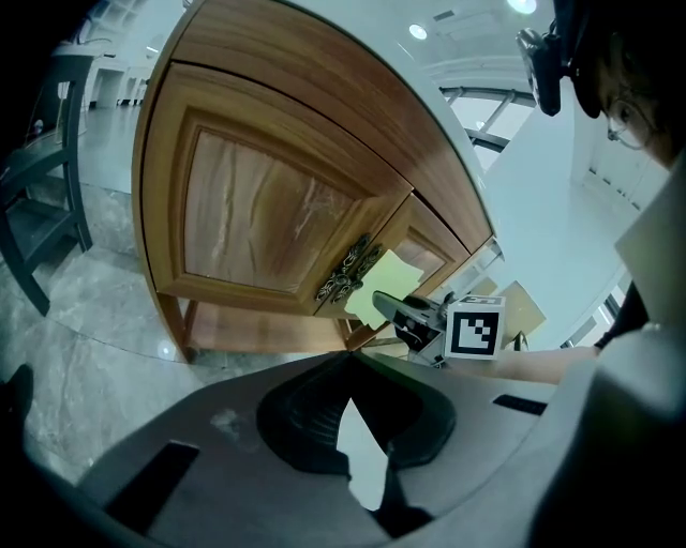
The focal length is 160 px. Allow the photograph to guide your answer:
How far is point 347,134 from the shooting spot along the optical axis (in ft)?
0.40

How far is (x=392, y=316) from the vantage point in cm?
23.7

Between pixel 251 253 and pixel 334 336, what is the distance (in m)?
0.53

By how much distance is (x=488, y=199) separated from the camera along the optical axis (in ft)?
0.69

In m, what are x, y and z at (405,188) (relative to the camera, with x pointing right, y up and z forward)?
(0.072, 0.102, 0.176)

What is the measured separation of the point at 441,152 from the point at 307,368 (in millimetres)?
244

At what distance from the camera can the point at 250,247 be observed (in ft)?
0.60

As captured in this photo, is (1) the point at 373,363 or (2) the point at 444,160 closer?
(1) the point at 373,363

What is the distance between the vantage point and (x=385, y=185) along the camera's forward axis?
6.57 inches

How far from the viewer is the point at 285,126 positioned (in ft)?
0.34

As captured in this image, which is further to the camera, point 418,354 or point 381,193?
point 418,354

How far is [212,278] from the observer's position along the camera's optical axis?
0.640 ft

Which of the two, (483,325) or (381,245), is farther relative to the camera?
(381,245)

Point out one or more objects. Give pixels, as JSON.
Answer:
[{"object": "dark chair", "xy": [43, 203]}]

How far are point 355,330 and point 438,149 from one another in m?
0.61

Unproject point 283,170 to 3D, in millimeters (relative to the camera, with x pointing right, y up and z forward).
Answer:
(-60, 99, 135)

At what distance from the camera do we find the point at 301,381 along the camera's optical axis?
2.60 inches

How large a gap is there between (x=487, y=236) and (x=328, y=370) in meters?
0.42
